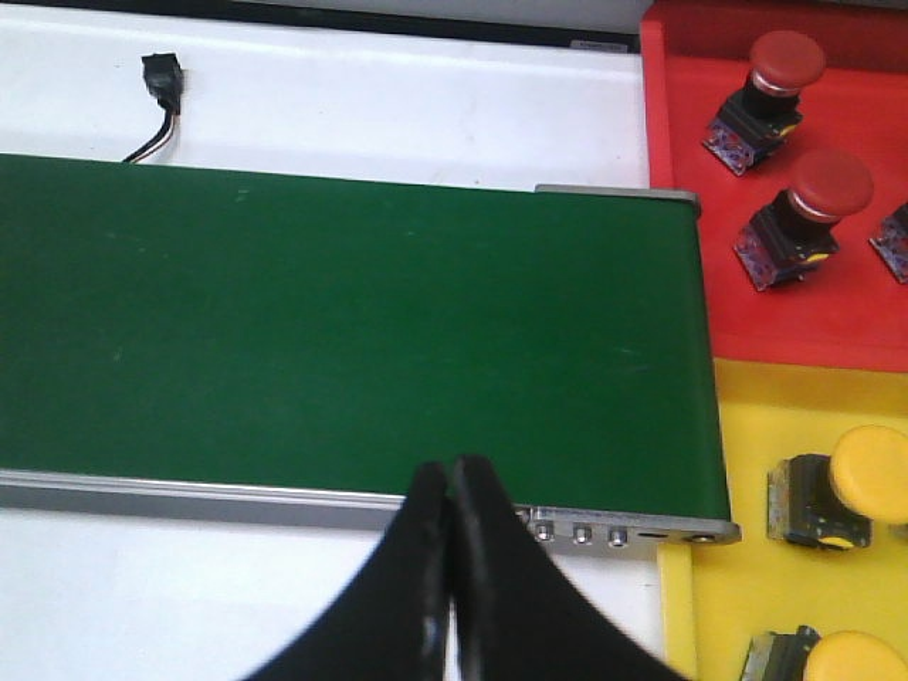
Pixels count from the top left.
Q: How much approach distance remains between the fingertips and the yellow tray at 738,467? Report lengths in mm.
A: That'd be 200 mm.
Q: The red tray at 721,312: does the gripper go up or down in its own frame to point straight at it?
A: For pointing at the red tray at 721,312, the required vertical shift in the gripper frame is down.
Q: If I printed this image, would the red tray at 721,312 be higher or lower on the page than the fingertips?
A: In the image, the red tray at 721,312 appears higher than the fingertips.
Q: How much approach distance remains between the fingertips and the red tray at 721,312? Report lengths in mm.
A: That'd be 262 mm.
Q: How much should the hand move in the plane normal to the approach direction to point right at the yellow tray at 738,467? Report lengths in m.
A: It's 0.136 m right and 0.114 m down in the gripper's frame.
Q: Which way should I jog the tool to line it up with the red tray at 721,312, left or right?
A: Right.
